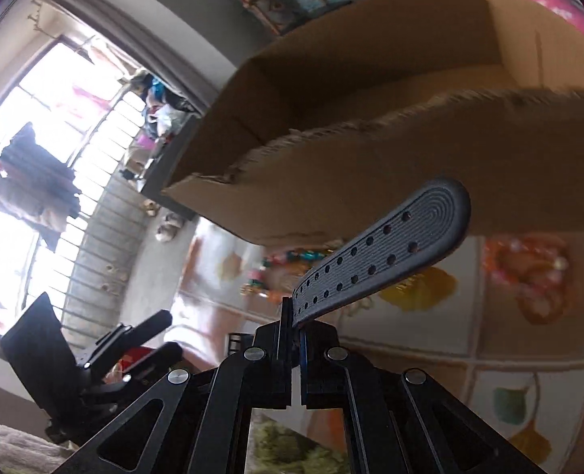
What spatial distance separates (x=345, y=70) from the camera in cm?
24.4

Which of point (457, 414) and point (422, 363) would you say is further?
point (422, 363)

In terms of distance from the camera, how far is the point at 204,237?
28.3cm

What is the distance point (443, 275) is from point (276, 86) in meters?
0.304

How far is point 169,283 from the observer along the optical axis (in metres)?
1.397

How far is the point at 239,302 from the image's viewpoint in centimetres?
19.6

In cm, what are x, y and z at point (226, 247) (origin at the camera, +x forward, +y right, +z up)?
(24.4, -6.6, -1.0)

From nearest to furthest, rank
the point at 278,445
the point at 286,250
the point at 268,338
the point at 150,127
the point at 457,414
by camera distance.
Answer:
the point at 457,414 < the point at 268,338 < the point at 278,445 < the point at 286,250 < the point at 150,127

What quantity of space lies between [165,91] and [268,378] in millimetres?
1981

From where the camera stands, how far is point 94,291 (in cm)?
180.7

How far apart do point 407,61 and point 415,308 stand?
0.837ft

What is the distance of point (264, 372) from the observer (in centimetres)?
7.2

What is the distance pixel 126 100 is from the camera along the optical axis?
1.857 meters

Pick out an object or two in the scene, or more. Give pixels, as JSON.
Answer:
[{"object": "box", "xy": [373, 121]}]

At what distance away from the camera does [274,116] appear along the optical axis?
289 mm

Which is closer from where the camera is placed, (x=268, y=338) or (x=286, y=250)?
(x=268, y=338)

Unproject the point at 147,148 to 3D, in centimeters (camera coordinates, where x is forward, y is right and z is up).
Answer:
(139.4, -96.6, 59.9)

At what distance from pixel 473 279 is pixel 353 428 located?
3.78 inches
